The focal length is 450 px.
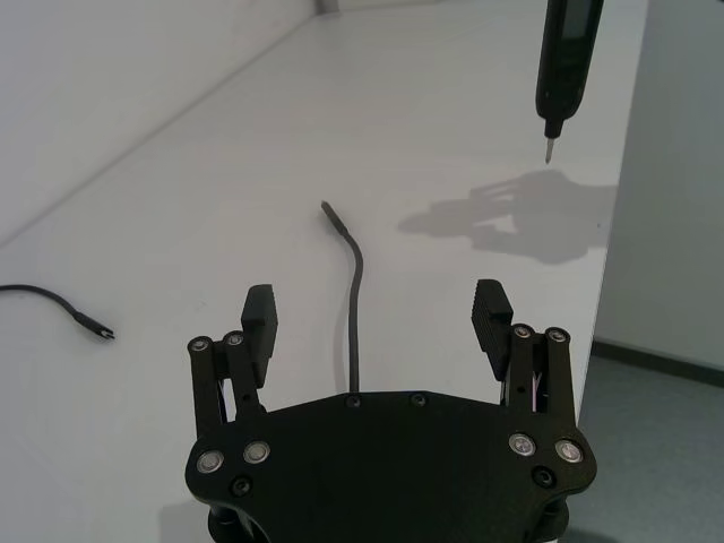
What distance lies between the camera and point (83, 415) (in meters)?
0.268

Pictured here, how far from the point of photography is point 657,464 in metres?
0.832

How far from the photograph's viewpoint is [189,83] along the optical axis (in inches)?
24.19

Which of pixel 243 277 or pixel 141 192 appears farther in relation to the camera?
pixel 141 192

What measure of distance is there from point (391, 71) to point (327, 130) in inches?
5.95

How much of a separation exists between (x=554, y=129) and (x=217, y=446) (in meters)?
0.270

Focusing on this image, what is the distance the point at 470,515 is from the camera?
9.4cm

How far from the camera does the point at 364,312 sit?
0.281m

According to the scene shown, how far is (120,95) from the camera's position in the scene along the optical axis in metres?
0.520

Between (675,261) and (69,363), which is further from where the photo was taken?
(675,261)

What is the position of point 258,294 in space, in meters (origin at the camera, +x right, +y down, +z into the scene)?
(-0.038, 0.008, 0.167)

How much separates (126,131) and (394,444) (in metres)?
0.564

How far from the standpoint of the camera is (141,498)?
0.744 feet

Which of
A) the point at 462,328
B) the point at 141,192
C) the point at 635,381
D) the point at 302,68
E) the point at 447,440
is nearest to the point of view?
the point at 447,440

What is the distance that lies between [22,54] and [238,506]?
1.648ft

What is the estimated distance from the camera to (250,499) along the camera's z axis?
0.097m

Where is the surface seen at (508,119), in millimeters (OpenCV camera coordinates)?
(137, -143, 412)

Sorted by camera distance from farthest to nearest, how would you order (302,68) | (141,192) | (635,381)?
(635,381)
(302,68)
(141,192)

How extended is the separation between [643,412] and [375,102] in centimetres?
84.5

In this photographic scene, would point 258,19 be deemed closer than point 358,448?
No

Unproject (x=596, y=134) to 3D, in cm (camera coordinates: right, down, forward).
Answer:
(19.7, -11.6, 36.9)

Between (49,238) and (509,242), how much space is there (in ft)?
1.377

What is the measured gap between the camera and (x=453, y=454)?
104mm
